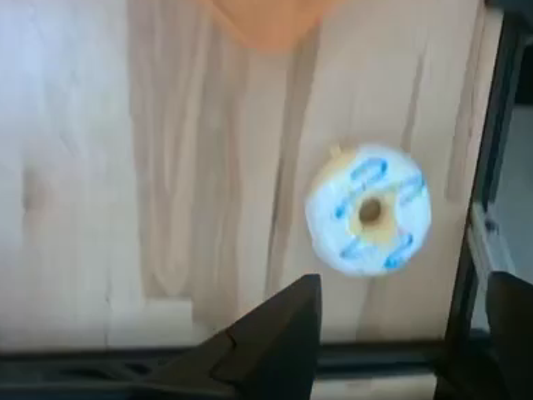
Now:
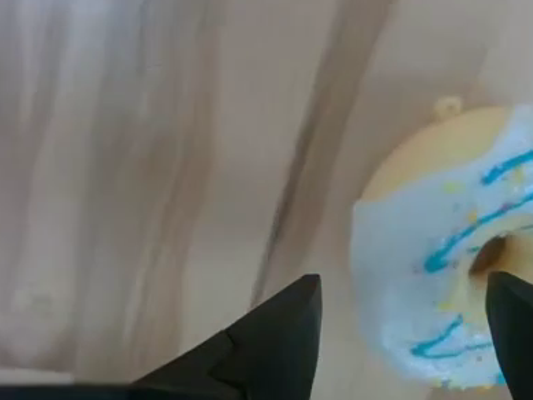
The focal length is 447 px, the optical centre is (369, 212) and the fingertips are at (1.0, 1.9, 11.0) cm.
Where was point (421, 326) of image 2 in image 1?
[343, 244]
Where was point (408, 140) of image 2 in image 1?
[321, 169]
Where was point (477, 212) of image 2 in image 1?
[352, 189]
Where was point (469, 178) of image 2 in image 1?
[345, 177]
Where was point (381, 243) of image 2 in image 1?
[317, 211]
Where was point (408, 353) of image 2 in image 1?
[339, 257]
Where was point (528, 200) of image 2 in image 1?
[373, 181]
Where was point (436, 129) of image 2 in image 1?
[332, 161]
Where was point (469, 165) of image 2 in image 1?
[344, 172]
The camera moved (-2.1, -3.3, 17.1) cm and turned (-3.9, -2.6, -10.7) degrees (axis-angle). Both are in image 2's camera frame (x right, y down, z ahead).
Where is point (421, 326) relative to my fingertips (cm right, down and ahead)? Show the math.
Match in image 1: (343, 244)
Lens distortion: small
With the camera's turn undone = (343, 244) rotated by (3.9, 2.6, 10.7) degrees = (361, 210)
Parallax in y = 210 - 326 = -116 px
Pixels from centre = 210 - 212 = -2 px
Depth = (focal length * move down - pixels from centre * move ahead) / parallax = (447 * (-3.3) - (-2) * 17.1) / (-116) = (-1475.1 - (-34.2)) / (-116) = -1440.9 / (-116) = 12.4 cm
Right of the camera = (x - centre x) * depth / focal length = (421 - 369) * 12.4 / 447 = 1.4 cm
Down from the camera = (y - centre y) * depth / focal length = (326 - 212) * 12.4 / 447 = 3.2 cm
From the fingertips = (right, down, depth) - fingertips = (1.4, 3.2, 12.4) - (1.0, 1.9, 11.0) = (0.4, 1.3, 1.4) cm
Between the fingers? maybe
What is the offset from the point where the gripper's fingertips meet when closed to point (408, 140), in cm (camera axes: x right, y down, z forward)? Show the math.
Match in image 1: (321, 169)
Lens distortion: small
With the camera's turn undone = (321, 169) rotated by (3.9, 2.6, 10.7) degrees = (353, 132)
Parallax in x = 353 - 408 = -55 px
Pixels from centre = 353 - 369 = -16 px
Depth = (focal length * move right - pixels from centre * move ahead) / parallax = (447 * (-2.1) - (-16) * 17.1) / (-55) = (-938.7 - (-273.6)) / (-55) = -665.1 / (-55) = 12.1 cm
Right of the camera = (x - centre x) * depth / focal length = (408 - 369) * 12.1 / 447 = 1.1 cm
Down from the camera = (y - centre y) * depth / focal length = (140 - 212) * 12.1 / 447 = -1.9 cm
From the fingertips = (right, down, depth) - fingertips = (1.1, -1.9, 12.1) - (1.0, 1.9, 11.0) = (0.1, -3.8, 1.1) cm
Between the fingers? no
